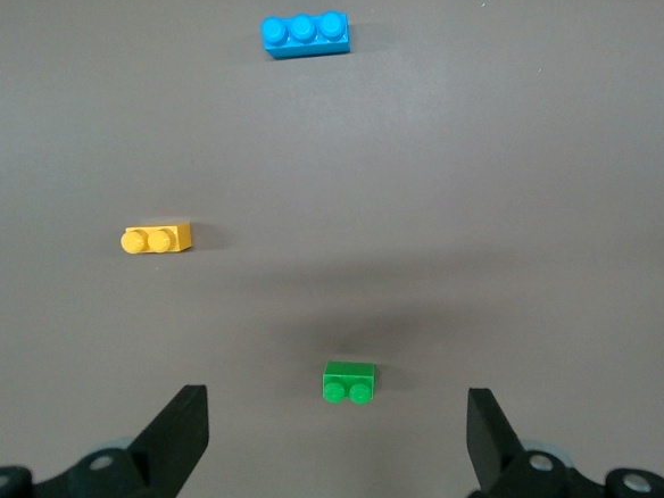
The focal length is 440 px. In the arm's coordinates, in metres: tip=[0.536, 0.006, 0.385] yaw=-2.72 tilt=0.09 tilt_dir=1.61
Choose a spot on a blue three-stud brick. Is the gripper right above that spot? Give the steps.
Blue three-stud brick: at (306, 34)
Where the gripper would land: (369, 226)
Gap right in the picture ≈ -0.062 m
Gap up in the picture ≈ 0.217 m
Picture right, in the arm's axes = (cos(yaw), sin(yaw)) = (cos(-2.72), sin(-2.72)) = (-0.912, -0.409)
Picture up, in the arm's axes = (-sin(yaw), cos(yaw)) = (0.409, -0.912)
Move = gap right × picture right + gap up × picture up = -0.062 × (-0.912, -0.409) + 0.217 × (0.409, -0.912) = (0.145, -0.173) m
Goal = tip + move = (0.536, 0.006) + (0.145, -0.173) = (0.681, -0.167) m
Distance to move = √(0.145² + (-0.173)²) = 0.226 m
Lined up (within 0.02 m)? 0.226 ≥ 0.02, so no
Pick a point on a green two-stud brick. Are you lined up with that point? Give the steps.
Green two-stud brick: at (349, 381)
Where the gripper would land: (369, 226)
Gap right in the picture ≈ -0.026 m
Gap up in the picture ≈ -0.182 m
Picture right, in the arm's axes = (cos(yaw), sin(yaw)) = (cos(-2.72), sin(-2.72)) = (-0.912, -0.409)
Picture up, in the arm's axes = (-sin(yaw), cos(yaw)) = (0.409, -0.912)
Move = gap right × picture right + gap up × picture up = -0.026 × (-0.912, -0.409) + (-0.182) × (0.409, -0.912) = (-0.051, 0.177) m
Goal = tip + move = (0.536, 0.006) + (-0.051, 0.177) = (0.485, 0.183) m
Distance to move = √((-0.051)² + 0.177²) = 0.184 m
Lined up (within 0.02 m)? 0.184 ≥ 0.02, so no
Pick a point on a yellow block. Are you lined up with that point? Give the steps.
Yellow block: at (157, 239)
Where the gripper would land: (369, 226)
Gap right in the picture ≈ -0.243 m
Gap up in the picture ≈ -0.002 m
Picture right, in the arm's axes = (cos(yaw), sin(yaw)) = (cos(-2.72), sin(-2.72)) = (-0.912, -0.409)
Picture up, in the arm's axes = (-sin(yaw), cos(yaw)) = (0.409, -0.912)
Move = gap right × picture right + gap up × picture up = -0.243 × (-0.912, -0.409) + (-0.002) × (0.409, -0.912) = (0.221, 0.101) m
Goal = tip + move = (0.536, 0.006) + (0.221, 0.101) = (0.757, 0.107) m
Distance to move = √(0.221² + 0.101²) = 0.243 m
Lined up (within 0.02 m)? 0.243 ≥ 0.02, so no
